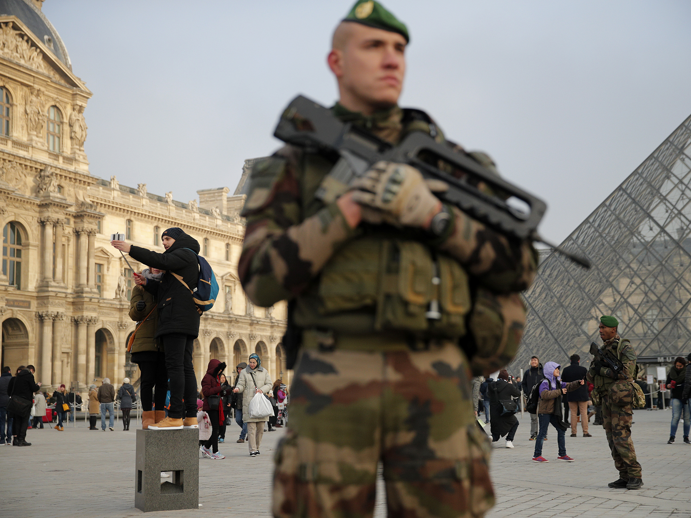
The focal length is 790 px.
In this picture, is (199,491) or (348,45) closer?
(348,45)

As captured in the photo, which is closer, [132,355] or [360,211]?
[360,211]

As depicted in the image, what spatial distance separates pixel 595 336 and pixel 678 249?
6.88 meters

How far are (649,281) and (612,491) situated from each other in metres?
37.2

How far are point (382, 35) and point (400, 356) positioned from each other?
35.6 inches

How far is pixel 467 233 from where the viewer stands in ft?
6.92

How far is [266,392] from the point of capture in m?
14.2

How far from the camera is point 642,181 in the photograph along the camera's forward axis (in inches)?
1868

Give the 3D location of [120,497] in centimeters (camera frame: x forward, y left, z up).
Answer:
(770, 219, -232)

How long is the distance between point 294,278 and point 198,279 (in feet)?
15.3

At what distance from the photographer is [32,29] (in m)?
49.6

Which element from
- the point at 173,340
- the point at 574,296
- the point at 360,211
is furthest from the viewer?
the point at 574,296

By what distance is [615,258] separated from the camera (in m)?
44.9

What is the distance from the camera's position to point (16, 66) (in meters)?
44.9

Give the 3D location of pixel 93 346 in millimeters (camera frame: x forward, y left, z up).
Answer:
(50405, 16007, -5572)

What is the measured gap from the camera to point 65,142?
4927 cm

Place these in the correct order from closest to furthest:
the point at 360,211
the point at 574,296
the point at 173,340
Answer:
1. the point at 360,211
2. the point at 173,340
3. the point at 574,296

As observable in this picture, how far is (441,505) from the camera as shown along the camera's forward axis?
2073mm

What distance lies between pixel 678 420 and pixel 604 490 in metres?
7.42

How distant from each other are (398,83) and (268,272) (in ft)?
2.19

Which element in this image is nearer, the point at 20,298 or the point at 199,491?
the point at 199,491

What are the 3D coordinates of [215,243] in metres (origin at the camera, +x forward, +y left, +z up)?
(71.25, 11.67, 1.37)

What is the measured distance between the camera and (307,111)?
2.24m
